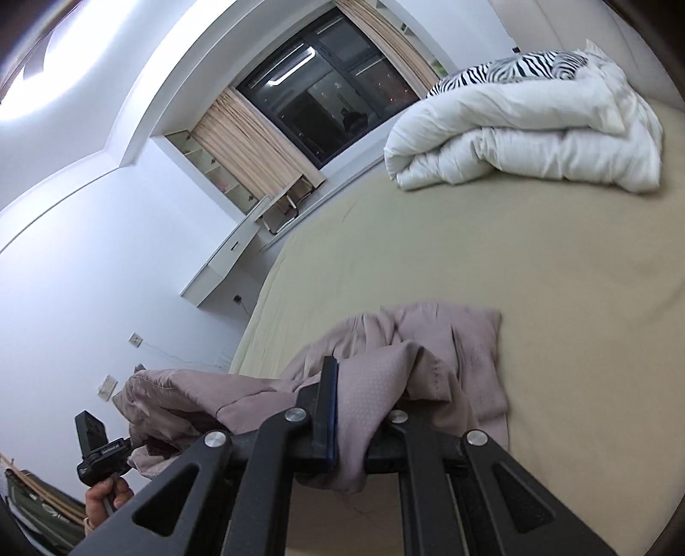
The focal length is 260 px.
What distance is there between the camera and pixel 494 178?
563 mm

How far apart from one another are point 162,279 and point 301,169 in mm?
1822

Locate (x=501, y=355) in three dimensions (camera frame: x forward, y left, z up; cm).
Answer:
(29.4, -21.1, -8.0)

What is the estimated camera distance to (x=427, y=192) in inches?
31.00

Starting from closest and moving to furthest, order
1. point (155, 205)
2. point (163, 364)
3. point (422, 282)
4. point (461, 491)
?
point (461, 491)
point (422, 282)
point (163, 364)
point (155, 205)

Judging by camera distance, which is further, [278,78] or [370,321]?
[278,78]

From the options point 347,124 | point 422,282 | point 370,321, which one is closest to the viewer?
point 370,321

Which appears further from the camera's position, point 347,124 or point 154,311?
point 347,124

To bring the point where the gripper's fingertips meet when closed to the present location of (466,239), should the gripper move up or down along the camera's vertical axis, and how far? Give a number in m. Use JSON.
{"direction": "up", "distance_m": 0.157}

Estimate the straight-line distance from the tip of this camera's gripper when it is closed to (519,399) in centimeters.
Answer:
24.4

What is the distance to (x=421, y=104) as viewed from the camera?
600mm

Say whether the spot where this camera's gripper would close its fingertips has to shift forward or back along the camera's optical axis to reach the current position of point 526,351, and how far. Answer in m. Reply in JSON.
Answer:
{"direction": "forward", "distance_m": 0.139}

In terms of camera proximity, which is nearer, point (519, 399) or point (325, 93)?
point (519, 399)

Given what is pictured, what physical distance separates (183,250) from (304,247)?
4.982 ft

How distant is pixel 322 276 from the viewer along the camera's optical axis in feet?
2.877

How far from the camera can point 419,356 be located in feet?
0.359

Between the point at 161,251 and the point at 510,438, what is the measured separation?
2471mm

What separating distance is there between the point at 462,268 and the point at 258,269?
2.436 m

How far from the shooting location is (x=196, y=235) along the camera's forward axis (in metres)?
2.237

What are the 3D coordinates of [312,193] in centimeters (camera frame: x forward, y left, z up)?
(276.3, 33.5, 114.1)

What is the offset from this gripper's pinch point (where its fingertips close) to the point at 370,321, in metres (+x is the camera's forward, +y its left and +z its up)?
(0.243, -0.039, -0.001)

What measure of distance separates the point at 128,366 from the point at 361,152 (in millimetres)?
2916

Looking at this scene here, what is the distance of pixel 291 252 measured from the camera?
1.341 metres

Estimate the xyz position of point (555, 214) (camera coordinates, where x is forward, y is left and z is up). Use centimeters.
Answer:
(35.4, -40.3, 15.2)

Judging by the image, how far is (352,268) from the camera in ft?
2.545

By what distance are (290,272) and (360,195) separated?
0.519m

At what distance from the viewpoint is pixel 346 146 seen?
8.782 feet
